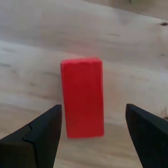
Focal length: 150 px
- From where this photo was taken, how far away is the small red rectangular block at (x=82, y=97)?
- It's about 11.8 cm away.
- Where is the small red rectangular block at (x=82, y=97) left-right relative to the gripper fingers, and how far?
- 1.0 cm left to line up with the small red rectangular block at (x=82, y=97).
